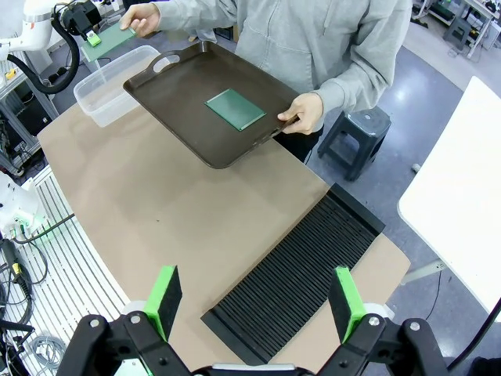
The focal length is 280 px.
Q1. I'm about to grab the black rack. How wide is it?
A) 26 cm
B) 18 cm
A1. B

